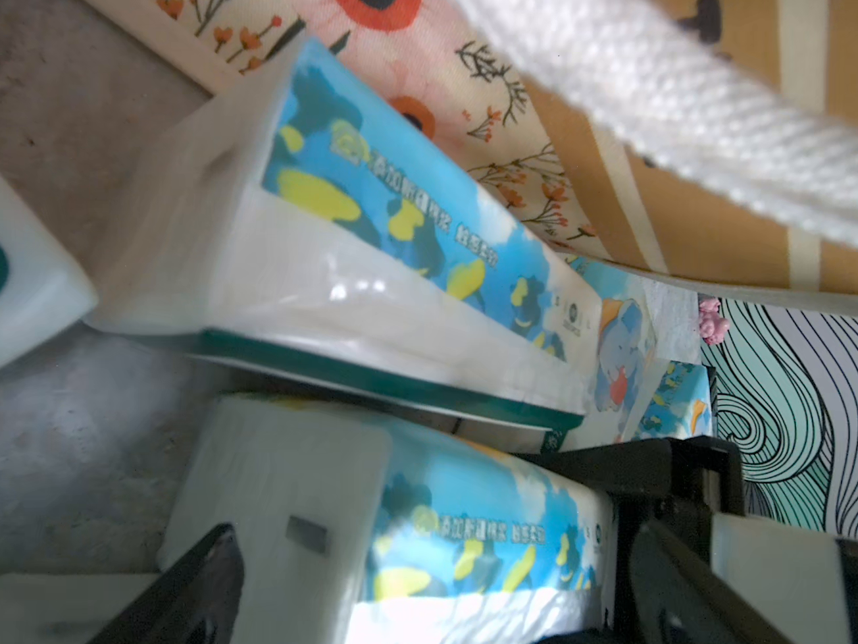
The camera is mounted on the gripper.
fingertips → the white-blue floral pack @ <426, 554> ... 8 mm
